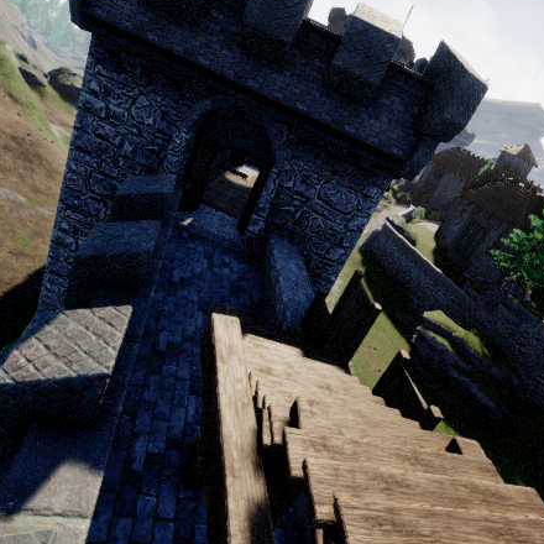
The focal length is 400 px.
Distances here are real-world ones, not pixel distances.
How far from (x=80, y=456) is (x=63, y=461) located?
0.60 ft

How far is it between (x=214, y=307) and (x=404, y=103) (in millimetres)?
7429

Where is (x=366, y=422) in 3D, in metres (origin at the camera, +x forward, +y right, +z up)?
(3.29, 0.78, -1.20)

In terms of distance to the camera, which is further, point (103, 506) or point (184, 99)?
point (184, 99)

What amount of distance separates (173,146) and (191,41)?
3.04 metres

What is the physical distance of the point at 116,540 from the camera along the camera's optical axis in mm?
5508

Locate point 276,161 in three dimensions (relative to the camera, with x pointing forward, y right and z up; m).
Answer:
(11.95, 0.16, 3.45)

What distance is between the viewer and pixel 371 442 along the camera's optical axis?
2.89 metres

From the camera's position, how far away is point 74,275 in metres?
7.58

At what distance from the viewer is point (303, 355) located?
6277 millimetres

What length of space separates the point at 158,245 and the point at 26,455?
545 centimetres

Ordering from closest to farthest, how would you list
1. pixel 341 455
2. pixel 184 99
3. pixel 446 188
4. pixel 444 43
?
pixel 341 455
pixel 444 43
pixel 184 99
pixel 446 188

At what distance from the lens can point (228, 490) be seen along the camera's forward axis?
258cm

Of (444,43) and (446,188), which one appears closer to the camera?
(444,43)

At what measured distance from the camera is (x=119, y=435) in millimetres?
6635

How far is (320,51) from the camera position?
10021 mm

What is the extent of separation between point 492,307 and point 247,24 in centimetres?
2899

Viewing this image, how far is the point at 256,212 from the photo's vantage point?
12659 millimetres

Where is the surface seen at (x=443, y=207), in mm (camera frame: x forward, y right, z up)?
(57375, 25814, 9896)

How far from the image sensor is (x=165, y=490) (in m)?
6.23

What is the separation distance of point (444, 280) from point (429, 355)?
8154 millimetres

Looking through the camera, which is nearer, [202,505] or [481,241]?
[202,505]

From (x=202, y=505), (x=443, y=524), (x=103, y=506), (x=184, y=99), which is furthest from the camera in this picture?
(x=184, y=99)
